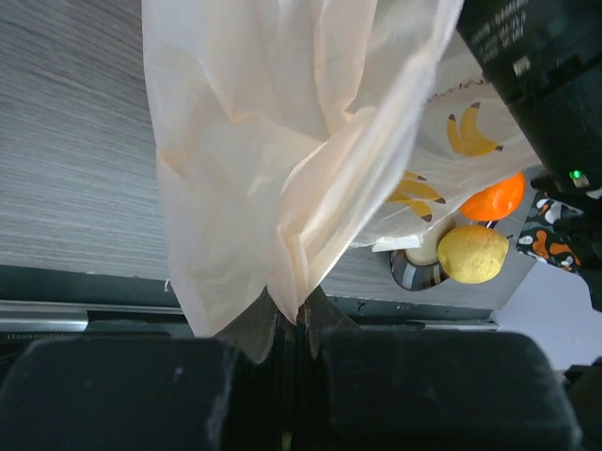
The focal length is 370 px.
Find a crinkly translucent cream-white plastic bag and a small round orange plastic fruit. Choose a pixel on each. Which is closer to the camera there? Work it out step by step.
Crinkly translucent cream-white plastic bag: at (232, 103), depth ≈ 19.5 cm
Small round orange plastic fruit: at (492, 204), depth ≈ 40.7 cm
Depths: 19.5 < 40.7
Answer: crinkly translucent cream-white plastic bag
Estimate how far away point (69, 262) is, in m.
0.24
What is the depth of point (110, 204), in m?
0.24
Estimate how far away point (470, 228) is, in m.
0.46
